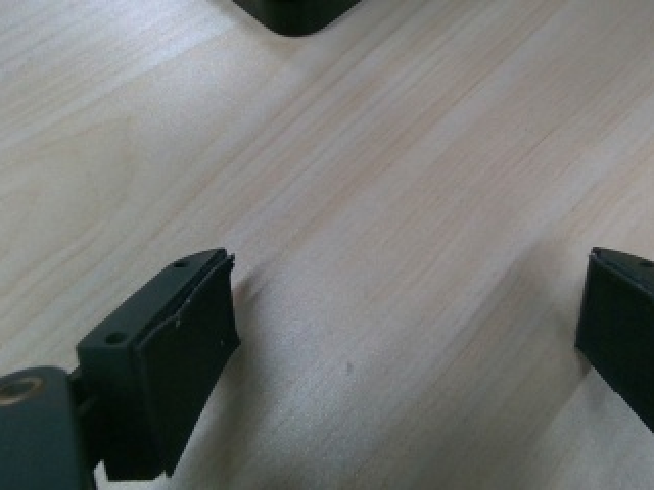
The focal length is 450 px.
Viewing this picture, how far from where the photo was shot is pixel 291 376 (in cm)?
10.1

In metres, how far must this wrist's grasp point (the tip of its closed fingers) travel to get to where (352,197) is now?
0.024

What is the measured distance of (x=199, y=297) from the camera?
78 mm

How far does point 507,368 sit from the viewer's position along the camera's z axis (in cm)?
9.8

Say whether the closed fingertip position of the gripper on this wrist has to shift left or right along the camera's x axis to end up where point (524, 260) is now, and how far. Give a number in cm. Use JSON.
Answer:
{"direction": "right", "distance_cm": 3.0}

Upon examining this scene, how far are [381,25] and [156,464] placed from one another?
0.130m

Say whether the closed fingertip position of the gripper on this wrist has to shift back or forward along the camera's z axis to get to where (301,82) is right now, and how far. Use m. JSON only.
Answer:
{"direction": "forward", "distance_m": 0.018}

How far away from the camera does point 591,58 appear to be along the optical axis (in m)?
0.128

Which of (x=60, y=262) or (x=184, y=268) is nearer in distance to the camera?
(x=184, y=268)

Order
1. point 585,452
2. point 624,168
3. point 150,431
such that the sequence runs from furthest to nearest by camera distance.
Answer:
point 624,168
point 585,452
point 150,431

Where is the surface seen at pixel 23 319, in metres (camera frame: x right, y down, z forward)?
(-0.071, 0.018, 0.111)

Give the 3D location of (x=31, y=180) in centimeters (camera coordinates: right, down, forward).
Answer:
(-7.8, -1.7, 12.4)

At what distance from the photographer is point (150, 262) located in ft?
0.372

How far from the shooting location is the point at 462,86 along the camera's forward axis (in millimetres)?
127

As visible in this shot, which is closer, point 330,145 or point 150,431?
point 150,431

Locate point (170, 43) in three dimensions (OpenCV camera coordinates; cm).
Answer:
(-4.7, -6.1, 13.9)

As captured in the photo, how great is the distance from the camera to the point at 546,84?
126mm

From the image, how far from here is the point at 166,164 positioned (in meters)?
0.123

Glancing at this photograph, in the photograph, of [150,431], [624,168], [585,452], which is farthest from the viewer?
[624,168]

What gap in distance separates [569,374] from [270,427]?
0.223ft

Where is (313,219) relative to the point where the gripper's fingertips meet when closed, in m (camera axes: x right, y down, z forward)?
(-0.022, -0.014, 0.002)

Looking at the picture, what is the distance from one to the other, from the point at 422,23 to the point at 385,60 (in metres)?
0.019

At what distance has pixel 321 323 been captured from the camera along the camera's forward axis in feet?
0.344

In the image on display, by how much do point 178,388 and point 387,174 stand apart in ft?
0.242

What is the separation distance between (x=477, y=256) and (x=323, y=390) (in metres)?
0.049

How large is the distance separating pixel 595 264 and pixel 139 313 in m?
0.080

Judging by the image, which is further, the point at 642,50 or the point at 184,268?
the point at 642,50
